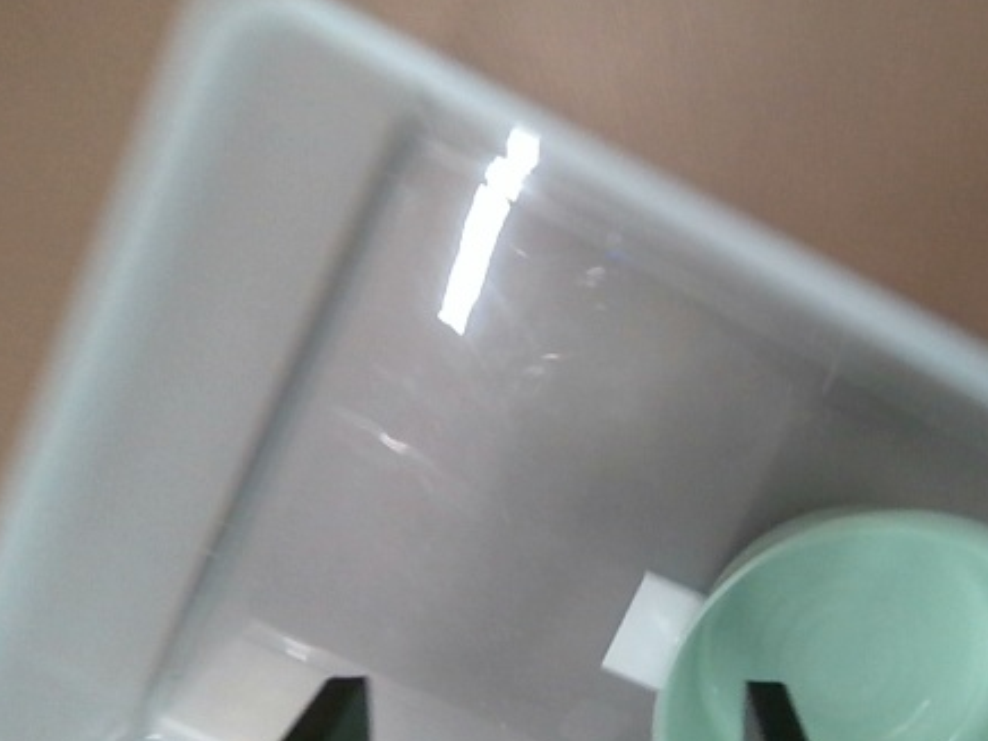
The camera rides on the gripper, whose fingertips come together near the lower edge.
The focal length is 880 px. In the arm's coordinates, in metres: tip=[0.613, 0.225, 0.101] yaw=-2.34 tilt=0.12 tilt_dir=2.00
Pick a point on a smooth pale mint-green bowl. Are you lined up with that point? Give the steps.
Smooth pale mint-green bowl: pixel (889, 701)
Going straight down, the gripper lands at: (593, 518)
Offset right in the image ≈ 0.090 m
Offset up in the image ≈ -0.059 m
Image right, in the arm's axes = (cos(yaw), sin(yaw)) = (cos(-2.34), sin(-2.34)) = (-0.696, -0.718)
Image up, in the arm's axes = (-sin(yaw), cos(yaw)) = (0.718, -0.696)
Move = offset right × image right + offset up × image up = 0.090 × (-0.696, -0.718) + (-0.059) × (0.718, -0.696) = (-0.105, -0.024) m
Target = tip + move = (0.613, 0.225) + (-0.105, -0.024) = (0.508, 0.201) m
Length of the move = √((-0.105)² + (-0.024)²) = 0.108 m
Lined up (within 0.02 m)? 0.108 ≥ 0.02, so no
